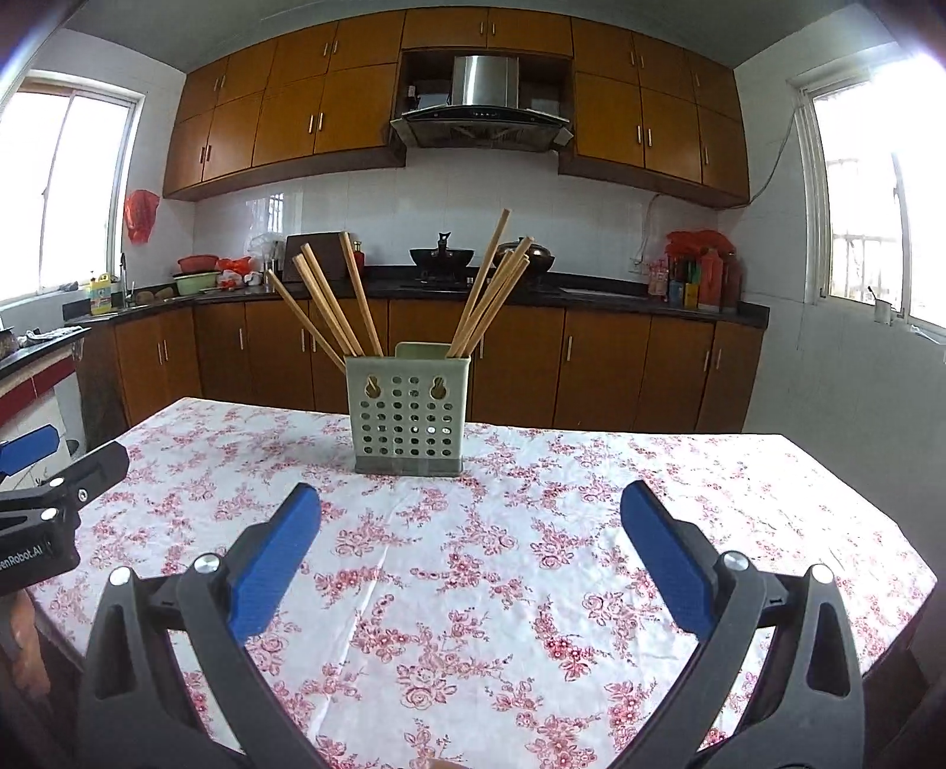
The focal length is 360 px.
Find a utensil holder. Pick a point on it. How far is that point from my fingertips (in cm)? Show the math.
Where the fingertips would meet: pixel (474, 486), depth ~ 12.9 cm
Utensil holder: pixel (408, 398), depth ~ 38.3 cm
Ahead = object depth - fingertip depth = 38.3 - 12.9 = 25.4 cm
Right of the fingertips ~ -6.8 cm
Down from the fingertips ~ -2.3 cm
Distance = sqrt(ahead**2 + right**2 + down**2) = sqrt(25.4**2 + (-6.8)**2 + (-2.3)**2) = 26.4 cm
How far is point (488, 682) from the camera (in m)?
0.18
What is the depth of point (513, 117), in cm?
134.4
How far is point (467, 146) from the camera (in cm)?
176.1
